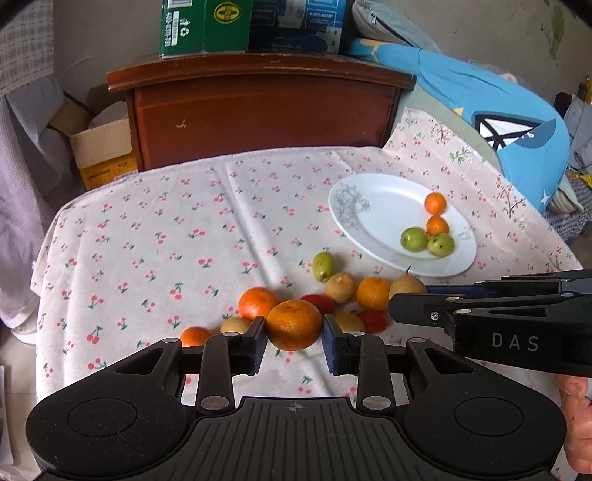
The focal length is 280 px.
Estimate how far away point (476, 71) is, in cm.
28.8
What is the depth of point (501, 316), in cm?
8.5
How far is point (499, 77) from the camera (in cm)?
26.1
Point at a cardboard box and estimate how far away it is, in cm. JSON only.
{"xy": [214, 34], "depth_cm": 24.6}
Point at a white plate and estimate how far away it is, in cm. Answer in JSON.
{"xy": [373, 207], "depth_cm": 34.6}
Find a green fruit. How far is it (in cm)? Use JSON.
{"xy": [414, 238], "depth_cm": 28.0}
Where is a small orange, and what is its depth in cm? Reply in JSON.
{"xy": [258, 301], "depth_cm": 20.6}
